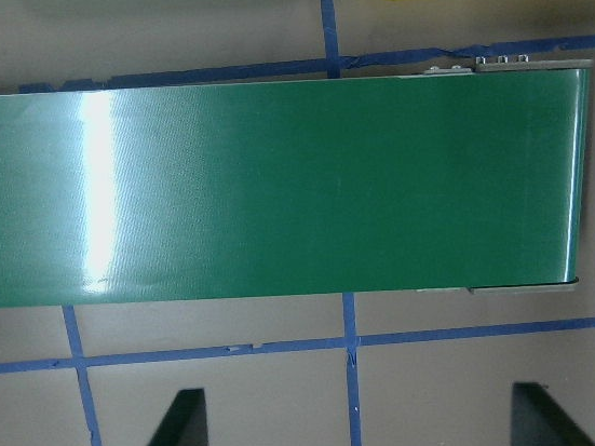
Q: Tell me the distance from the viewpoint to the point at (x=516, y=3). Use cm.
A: Approximately 37.1 cm
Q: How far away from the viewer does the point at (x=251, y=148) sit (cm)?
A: Approximately 33.6 cm
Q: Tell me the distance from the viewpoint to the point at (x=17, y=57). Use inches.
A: Approximately 15.6 in
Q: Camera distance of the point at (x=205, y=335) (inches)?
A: Approximately 17.7 in
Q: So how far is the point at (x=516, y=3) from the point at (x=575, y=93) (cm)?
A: Approximately 9.8 cm
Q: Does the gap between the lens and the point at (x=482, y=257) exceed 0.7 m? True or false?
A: False
